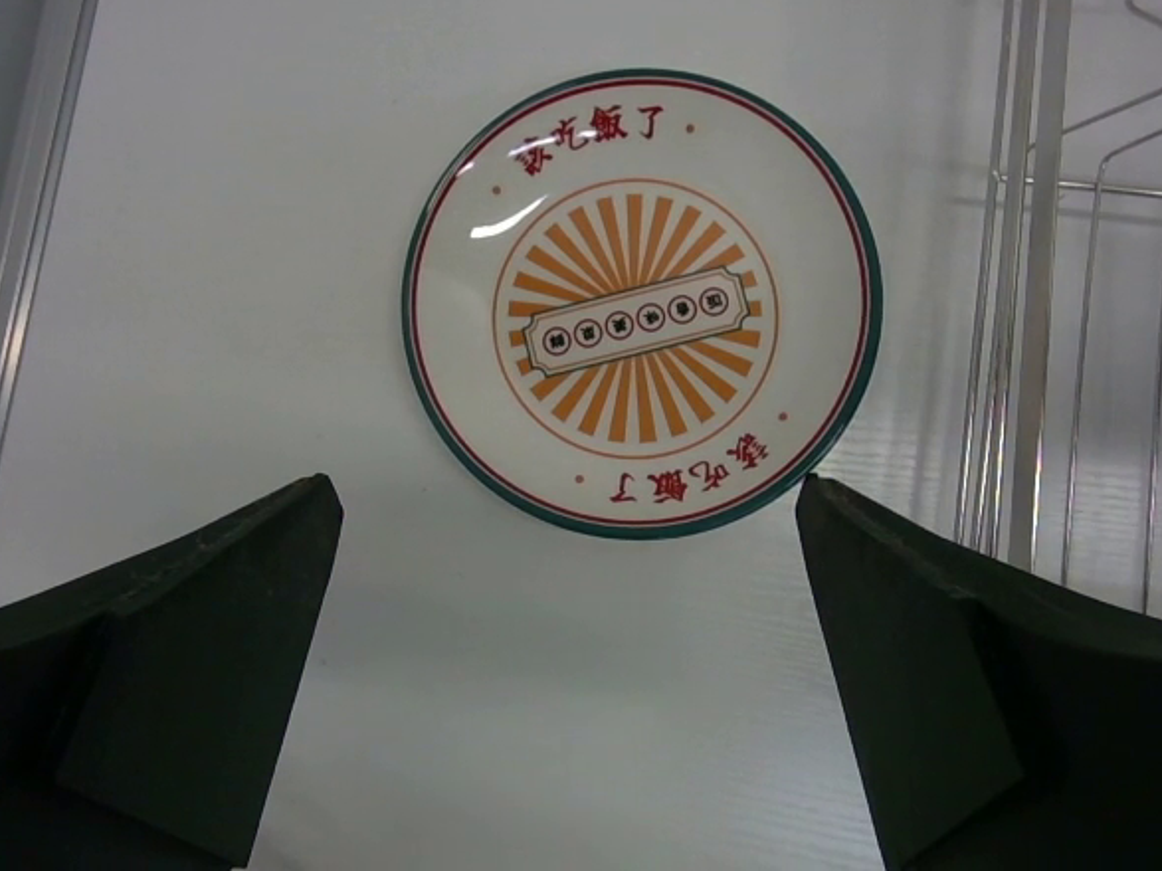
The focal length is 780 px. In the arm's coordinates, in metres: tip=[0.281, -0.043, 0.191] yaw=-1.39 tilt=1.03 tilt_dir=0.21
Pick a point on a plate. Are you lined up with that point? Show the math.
Plate: at (642, 286)
Where the gripper would land if lowered vertically: (604, 509)
Offset right in the picture ≈ 0.017 m
Offset up in the picture ≈ 0.098 m
Picture right, in the arm's axes = (cos(yaw), sin(yaw)) = (cos(-1.39), sin(-1.39)) = (0.180, -0.984)
Picture up, in the arm's axes = (-sin(yaw), cos(yaw)) = (0.984, 0.180)
Move = offset right · picture right + offset up · picture up = 0.017 · (0.180, -0.984) + 0.098 · (0.984, 0.180) = (0.099, 0.001) m
Goal = tip + move = (0.281, -0.043) + (0.099, 0.001) = (0.380, -0.042) m
Length of the move = √(0.099² + 0.001²) = 0.099 m
Lined up (within 0.02 m)? 0.099 ≥ 0.02, so no
